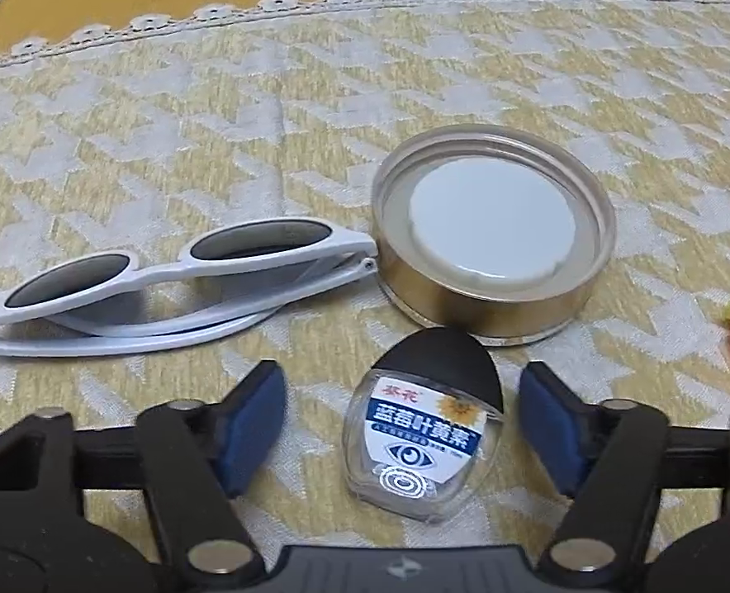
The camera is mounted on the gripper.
**Question:** Find the real distance, not the image one, between pixel x=309, y=572 and the black cap at x=444, y=365. Measure in inches. Digits only.
**Answer:** 4.2

**Question:** Tell which is farther away: the black cap at x=444, y=365 or pixel x=586, y=561.
**Answer:** black cap at x=444, y=365

**Question:** distance camera the white liner at x=495, y=246
Measure in inches. Digits only.
**Answer:** 7.2

**Question:** Which one's further back, pixel x=490, y=57 or pixel x=158, y=291?
**Answer:** pixel x=490, y=57

**Question:** What distance separates pixel x=191, y=424 from the camera (inches)? Digits only.
**Answer:** 4.3

**Question:** Measure the straight-line distance from pixel x=158, y=291 to the white liner at x=495, y=246. Measure in inches. Digits only.
**Answer:** 4.2

**Question:** Now determine: pixel x=73, y=325 or pixel x=309, y=572, which is farther from the camera?
**Answer:** pixel x=73, y=325

**Question:** What depth does the camera see pixel x=519, y=455 at (inches)? Digits only.
**Answer:** 6.4

